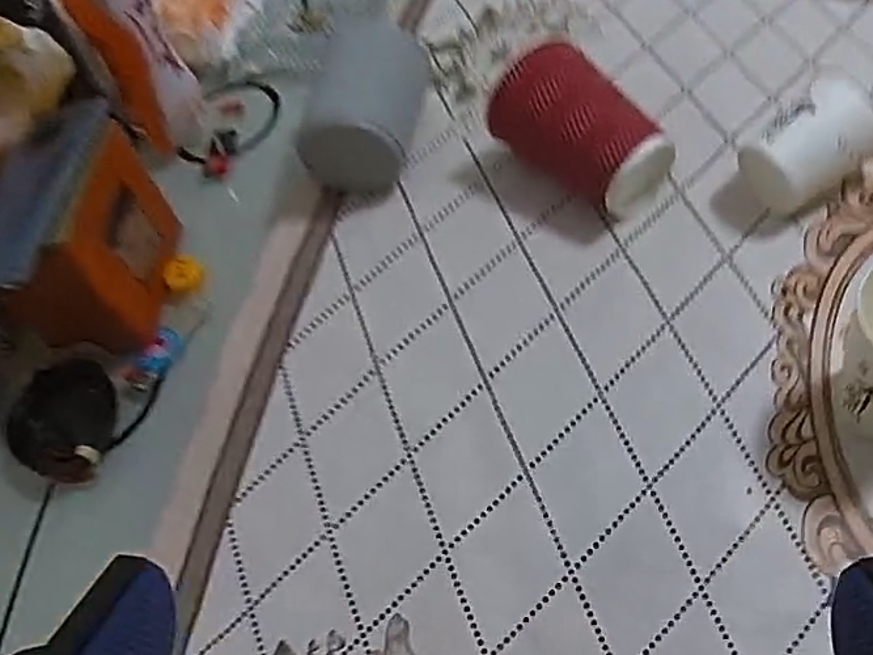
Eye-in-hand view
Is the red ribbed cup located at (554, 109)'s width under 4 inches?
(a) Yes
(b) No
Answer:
(a) Yes
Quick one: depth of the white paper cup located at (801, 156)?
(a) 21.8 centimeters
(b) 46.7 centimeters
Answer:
(b) 46.7 centimeters
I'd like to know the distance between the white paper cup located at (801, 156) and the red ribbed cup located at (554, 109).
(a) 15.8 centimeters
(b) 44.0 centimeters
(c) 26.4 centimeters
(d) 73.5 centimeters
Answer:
(a) 15.8 centimeters
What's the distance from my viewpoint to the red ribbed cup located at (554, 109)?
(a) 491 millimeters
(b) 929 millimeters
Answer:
(a) 491 millimeters
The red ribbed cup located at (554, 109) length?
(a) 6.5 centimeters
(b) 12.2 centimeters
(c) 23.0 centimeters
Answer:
(b) 12.2 centimeters
